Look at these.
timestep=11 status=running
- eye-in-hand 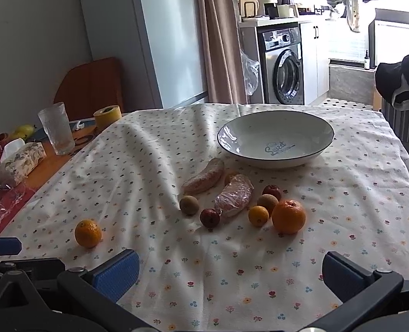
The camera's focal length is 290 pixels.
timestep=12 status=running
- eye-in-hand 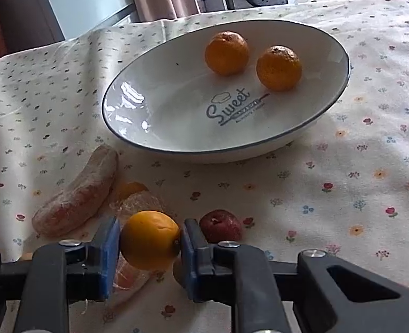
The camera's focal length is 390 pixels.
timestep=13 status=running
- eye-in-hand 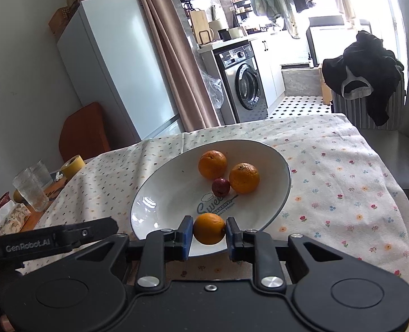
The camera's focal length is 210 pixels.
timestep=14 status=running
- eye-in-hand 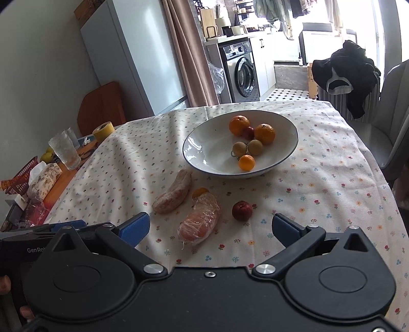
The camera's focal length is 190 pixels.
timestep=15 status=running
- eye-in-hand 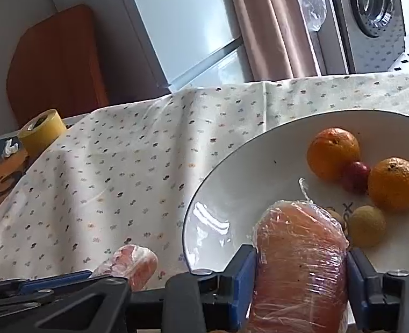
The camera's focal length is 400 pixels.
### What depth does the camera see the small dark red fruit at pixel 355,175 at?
The small dark red fruit at pixel 355,175 sits about 28.1 centimetres away.

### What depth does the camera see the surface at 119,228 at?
38.5 centimetres, roughly.

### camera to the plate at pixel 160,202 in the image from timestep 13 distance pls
29.4 centimetres or so.

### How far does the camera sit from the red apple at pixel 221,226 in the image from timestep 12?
Around 22.1 centimetres.

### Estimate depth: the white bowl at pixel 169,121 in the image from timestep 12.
Roughly 33.5 centimetres.

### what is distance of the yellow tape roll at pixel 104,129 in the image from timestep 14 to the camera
I'd estimate 57.6 centimetres.

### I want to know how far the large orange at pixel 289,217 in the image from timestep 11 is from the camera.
About 31.6 centimetres.

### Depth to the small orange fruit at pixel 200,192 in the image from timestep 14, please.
Its depth is about 27.7 centimetres.

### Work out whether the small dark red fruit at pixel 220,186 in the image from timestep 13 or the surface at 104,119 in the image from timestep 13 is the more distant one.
It would be the surface at 104,119 in the image from timestep 13.

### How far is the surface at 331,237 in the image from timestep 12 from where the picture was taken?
Close to 21.8 centimetres.

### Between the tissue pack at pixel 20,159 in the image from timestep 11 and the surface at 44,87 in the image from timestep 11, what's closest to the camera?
The tissue pack at pixel 20,159 in the image from timestep 11 is nearer.

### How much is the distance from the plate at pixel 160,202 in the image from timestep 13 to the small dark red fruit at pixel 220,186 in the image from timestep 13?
Estimated: 9.2 centimetres.

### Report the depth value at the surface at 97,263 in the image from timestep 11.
Looks like 33.5 centimetres.

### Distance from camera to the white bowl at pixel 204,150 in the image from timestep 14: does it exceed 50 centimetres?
Nope

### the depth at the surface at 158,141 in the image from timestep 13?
I'd say 52.8 centimetres.

